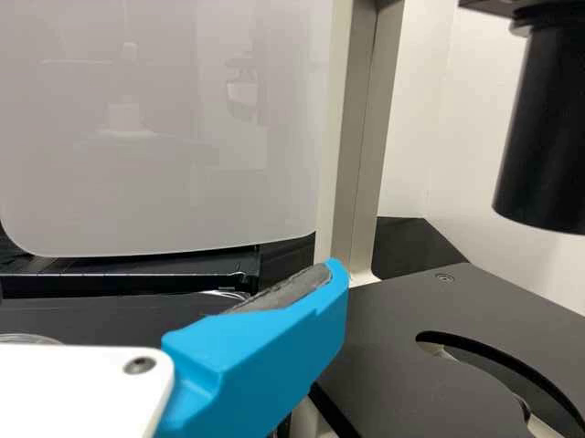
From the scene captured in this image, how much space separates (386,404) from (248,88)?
276 millimetres

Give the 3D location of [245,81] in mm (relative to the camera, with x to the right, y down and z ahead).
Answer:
(-38, -121, 348)

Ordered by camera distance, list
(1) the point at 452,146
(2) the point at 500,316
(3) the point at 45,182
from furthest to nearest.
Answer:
1. (1) the point at 452,146
2. (3) the point at 45,182
3. (2) the point at 500,316

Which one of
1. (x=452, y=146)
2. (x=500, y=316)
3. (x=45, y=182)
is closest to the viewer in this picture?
(x=500, y=316)

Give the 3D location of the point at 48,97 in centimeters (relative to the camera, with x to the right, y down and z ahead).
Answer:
(-18.5, -9.5, 31.0)

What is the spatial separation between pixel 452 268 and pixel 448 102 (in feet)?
2.57

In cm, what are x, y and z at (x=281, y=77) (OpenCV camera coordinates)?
(-0.7, -12.7, 35.5)

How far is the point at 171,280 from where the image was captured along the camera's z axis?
0.36m

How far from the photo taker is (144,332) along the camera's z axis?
267 millimetres

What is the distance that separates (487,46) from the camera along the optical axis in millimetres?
829

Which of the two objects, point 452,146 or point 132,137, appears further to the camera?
point 452,146

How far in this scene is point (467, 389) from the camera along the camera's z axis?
7.14 inches

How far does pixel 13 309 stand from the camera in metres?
0.30

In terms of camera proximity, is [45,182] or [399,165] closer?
[45,182]

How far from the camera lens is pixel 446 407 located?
0.17 metres

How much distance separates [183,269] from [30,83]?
191 mm

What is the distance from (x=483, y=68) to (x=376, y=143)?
27.17 inches

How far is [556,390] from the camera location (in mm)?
184

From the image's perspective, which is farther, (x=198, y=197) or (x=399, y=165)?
(x=399, y=165)

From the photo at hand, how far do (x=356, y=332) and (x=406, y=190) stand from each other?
0.91 metres

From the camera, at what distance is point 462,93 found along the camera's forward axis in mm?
917

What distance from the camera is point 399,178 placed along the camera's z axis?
1061 millimetres

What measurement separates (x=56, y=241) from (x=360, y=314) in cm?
27.5
